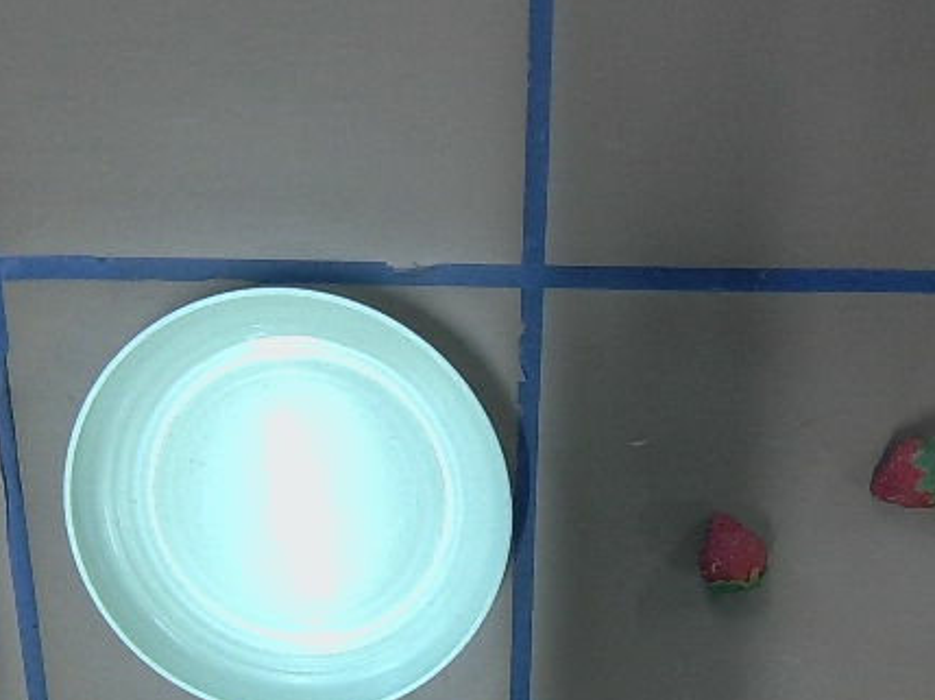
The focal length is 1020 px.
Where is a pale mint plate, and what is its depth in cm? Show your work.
Pixel: (290, 485)
Opposite edges: (128, 345), (445, 662)
Apparent size = √((445 - 128)² + (662 - 345)²) = 448 px
Actual size ≈ 19.6 cm
Distance from the camera = focal length · actual size / apparent size = 1020 · 19.6 / 448 = 44.6 cm
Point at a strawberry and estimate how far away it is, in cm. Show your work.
Pixel: (918, 474)
Opposite edges: (916, 437), (916, 507)
Apparent size = 507 - 437 = 70 px
Actual size ≈ 3.0 cm
Distance from the camera = focal length · actual size / apparent size = 1020 · 3.0 / 70 = 43.7 cm
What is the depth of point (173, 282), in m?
0.444
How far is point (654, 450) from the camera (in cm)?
46.3
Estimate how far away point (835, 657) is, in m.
0.492
